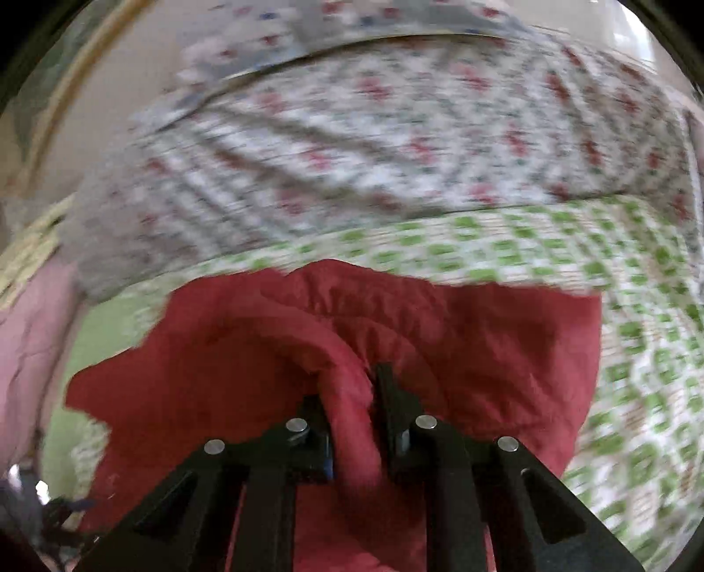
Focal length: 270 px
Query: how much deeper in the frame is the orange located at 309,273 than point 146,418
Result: no orange visible
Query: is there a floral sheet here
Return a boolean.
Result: true
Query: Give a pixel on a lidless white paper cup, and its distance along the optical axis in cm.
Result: not in view
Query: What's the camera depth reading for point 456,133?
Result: 30.5 centimetres
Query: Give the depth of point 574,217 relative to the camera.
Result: 29.1 centimetres
